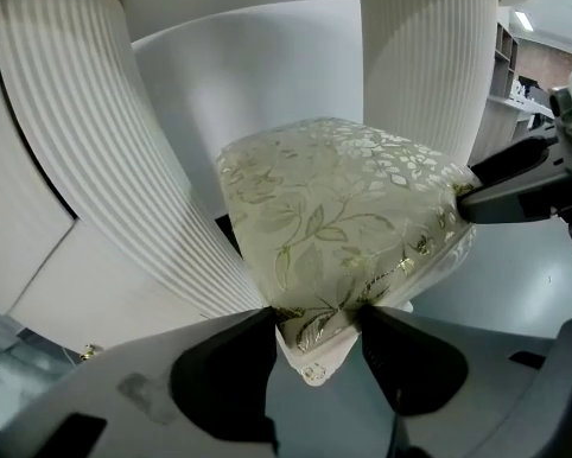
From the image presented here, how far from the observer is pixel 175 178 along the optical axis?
0.251m

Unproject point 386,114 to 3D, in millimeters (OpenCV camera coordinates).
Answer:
(186, -222, 273)

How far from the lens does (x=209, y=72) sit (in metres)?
0.392

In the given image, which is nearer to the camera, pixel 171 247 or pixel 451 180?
pixel 451 180

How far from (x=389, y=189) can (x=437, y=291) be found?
503 millimetres

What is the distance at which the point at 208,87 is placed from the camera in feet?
1.372

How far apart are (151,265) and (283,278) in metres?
0.189

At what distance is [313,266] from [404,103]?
1.107 feet

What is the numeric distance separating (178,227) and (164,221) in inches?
1.09

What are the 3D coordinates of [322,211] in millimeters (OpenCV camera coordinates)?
(23, -11, 112)

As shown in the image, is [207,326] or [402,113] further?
[402,113]

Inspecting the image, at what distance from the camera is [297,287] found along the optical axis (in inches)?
3.73

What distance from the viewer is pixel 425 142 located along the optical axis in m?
0.257

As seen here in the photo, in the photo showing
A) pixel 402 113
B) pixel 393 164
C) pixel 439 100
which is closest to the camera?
pixel 393 164

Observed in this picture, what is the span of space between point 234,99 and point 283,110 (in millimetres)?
160

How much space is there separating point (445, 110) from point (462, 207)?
0.852 feet

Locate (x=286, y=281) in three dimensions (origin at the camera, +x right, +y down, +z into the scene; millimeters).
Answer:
(0, 29, 98)

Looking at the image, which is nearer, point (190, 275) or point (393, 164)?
point (393, 164)

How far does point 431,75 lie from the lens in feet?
0.562

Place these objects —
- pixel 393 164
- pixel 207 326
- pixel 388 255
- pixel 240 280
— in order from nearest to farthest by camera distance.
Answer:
pixel 207 326
pixel 388 255
pixel 393 164
pixel 240 280

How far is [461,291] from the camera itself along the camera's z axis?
36.5 cm

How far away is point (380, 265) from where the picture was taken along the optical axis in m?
0.092

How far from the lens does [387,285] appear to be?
0.297 feet
